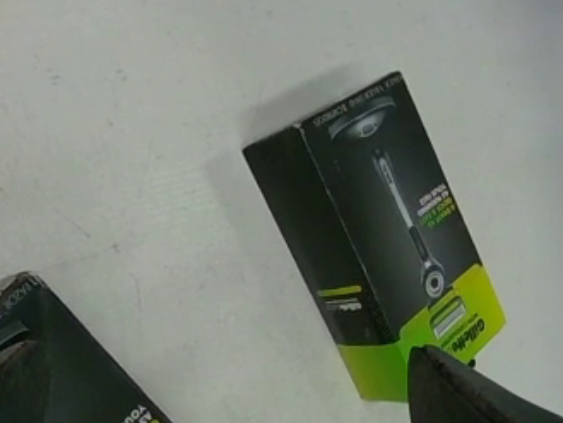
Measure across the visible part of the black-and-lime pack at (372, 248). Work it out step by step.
Actual size ≈ 10.8 cm
Endpoints: (307, 281), (458, 207)
Size in the image = sqrt((458 - 307)^2 + (281 - 207)^2) = 168 px
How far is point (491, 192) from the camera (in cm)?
54.0
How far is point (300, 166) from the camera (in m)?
0.375
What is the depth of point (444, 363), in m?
0.128
